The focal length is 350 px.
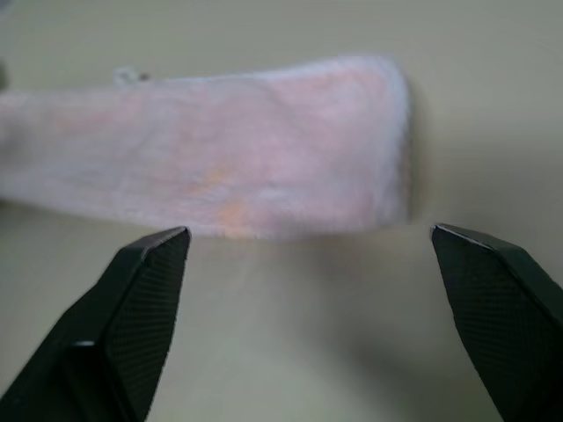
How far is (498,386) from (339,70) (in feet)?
0.560

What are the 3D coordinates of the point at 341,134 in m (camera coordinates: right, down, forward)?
(0.032, -0.038, 0.173)

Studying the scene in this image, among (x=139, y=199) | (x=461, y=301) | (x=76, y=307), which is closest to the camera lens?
(x=76, y=307)

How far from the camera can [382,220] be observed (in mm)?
141

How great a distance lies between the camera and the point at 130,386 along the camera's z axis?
0.205ft

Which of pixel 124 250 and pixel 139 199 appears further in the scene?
pixel 139 199

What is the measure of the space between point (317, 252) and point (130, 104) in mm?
206

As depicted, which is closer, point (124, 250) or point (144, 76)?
point (124, 250)

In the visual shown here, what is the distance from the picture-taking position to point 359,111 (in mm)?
176

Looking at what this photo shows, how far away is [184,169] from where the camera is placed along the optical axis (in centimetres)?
20.6

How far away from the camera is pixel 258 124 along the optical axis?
20.2 cm

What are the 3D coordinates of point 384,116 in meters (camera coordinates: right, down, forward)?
(0.052, -0.046, 0.167)

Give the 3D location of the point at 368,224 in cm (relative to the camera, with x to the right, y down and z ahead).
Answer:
(3.8, 0.6, 14.3)

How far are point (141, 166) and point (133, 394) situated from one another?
184 mm

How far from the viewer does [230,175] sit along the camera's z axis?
19.0 centimetres

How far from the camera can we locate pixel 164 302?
80 millimetres

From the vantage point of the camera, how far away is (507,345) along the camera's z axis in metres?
0.068

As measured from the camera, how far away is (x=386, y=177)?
150mm

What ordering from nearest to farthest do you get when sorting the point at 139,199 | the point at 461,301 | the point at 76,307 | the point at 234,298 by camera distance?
the point at 76,307, the point at 461,301, the point at 234,298, the point at 139,199

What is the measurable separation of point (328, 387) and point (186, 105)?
0.196 meters

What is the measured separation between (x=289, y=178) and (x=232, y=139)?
52mm

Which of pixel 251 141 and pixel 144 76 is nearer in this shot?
pixel 251 141

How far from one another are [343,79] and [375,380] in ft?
0.494
